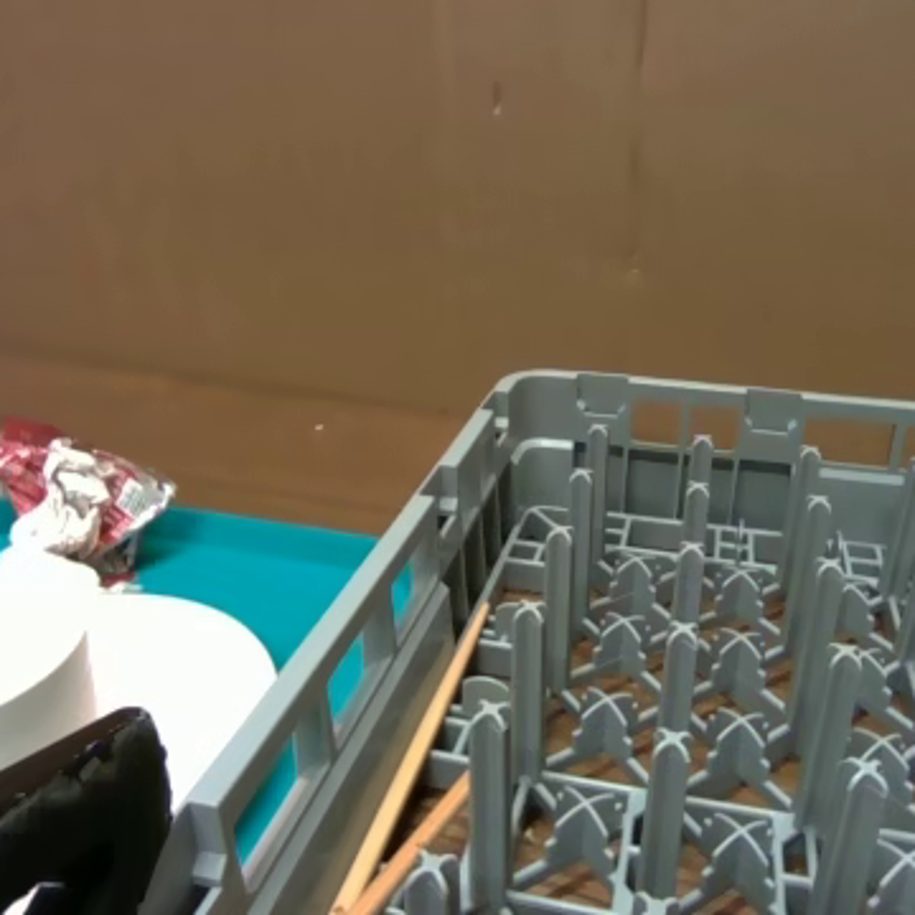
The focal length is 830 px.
**In this picture, the wooden stick located at [418, 751] is left of the gripper or right?**
left

